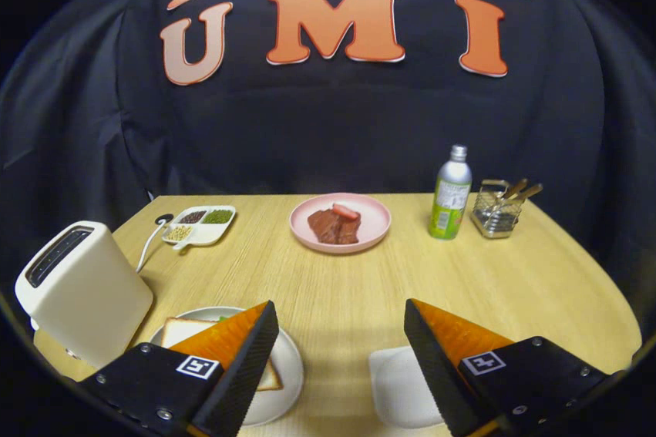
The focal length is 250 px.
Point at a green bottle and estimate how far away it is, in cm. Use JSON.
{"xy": [452, 192], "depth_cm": 40.8}
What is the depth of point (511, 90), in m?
0.524
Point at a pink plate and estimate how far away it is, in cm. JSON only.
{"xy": [376, 217], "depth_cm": 53.7}
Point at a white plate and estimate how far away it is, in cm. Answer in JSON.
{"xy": [390, 388], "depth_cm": 19.2}
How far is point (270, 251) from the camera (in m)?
0.450
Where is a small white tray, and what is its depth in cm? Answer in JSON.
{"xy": [205, 234], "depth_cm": 47.3}
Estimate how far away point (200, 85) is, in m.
0.633
